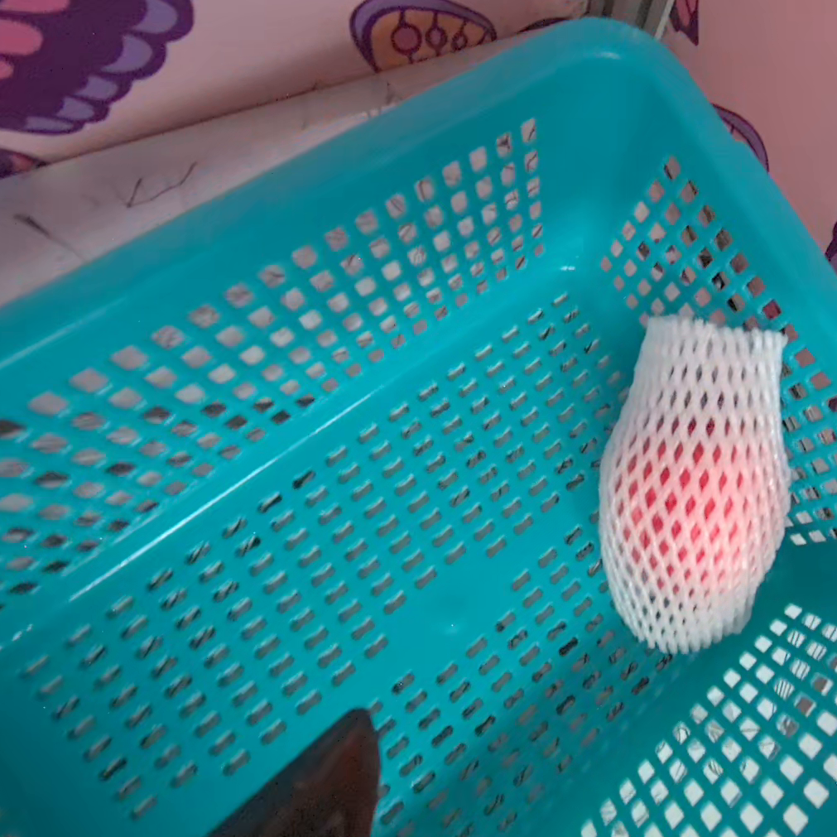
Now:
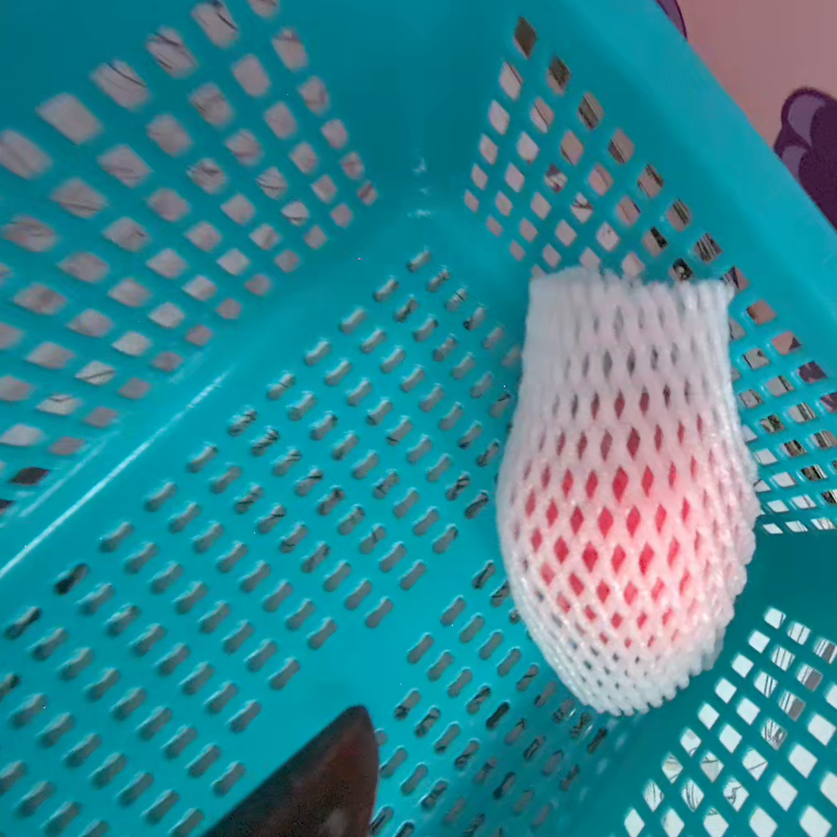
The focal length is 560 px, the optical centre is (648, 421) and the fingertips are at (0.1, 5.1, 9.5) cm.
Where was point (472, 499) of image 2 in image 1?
[572, 476]
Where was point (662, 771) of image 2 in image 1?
[691, 715]
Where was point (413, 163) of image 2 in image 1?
[574, 234]
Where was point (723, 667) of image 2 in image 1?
[747, 643]
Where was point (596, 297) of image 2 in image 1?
[696, 329]
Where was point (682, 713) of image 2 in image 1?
[711, 676]
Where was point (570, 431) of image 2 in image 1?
[668, 416]
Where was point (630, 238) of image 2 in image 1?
[718, 299]
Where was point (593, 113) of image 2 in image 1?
[708, 215]
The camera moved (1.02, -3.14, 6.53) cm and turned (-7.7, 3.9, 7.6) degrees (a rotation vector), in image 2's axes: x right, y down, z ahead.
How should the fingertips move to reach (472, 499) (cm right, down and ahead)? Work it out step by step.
Match in image 1: (572, 476)
Lens distortion: small
Corrected for the turn = (572, 476) rotated by (7.7, -3.9, -7.6) degrees = (536, 413)
Shift in y = 413 - 499 = -86 px
Pixels from centre = 413 - 421 = -8 px
Depth = (focal length × move down - pixels from centre × move ahead) / shift = (560 × (-3.14) - (-8) × 6.53) / (-86) = (-1758.4 - (-52.24)) / (-86) = -1706.16 / (-86) = 19.8 cm
Right of the camera ≈ -6.3 cm
Down from the camera ≈ 2.6 cm
From the fingertips = (right, down, depth) - fingertips = (-6.3, 2.6, 19.8) - (0.1, 5.1, 9.5) = (-6.4, -2.5, 10.3) cm
Between the fingers? no
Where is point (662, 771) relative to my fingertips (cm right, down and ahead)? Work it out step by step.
Match in image 1: (691, 715)
Lens distortion: small
Corrected for the turn = (691, 715) rotated by (7.7, -3.9, -7.6) degrees = (683, 619)
Shift in y = 619 - 771 = -152 px
Pixels from centre = 619 - 421 = 198 px
Depth = (focal length × move down - pixels from centre × move ahead) / shift = (560 × (-3.14) - 198 × 6.53) / (-152) = (-1758.4 - 1292.94) / (-152) = -3051.34 / (-152) = 20.1 cm
Right of the camera ≈ 0.5 cm
Down from the camera ≈ 11.7 cm
From the fingertips = (right, down, depth) - fingertips = (0.5, 11.7, 20.1) - (0.1, 5.1, 9.5) = (0.4, 6.6, 10.6) cm
Between the fingers? no
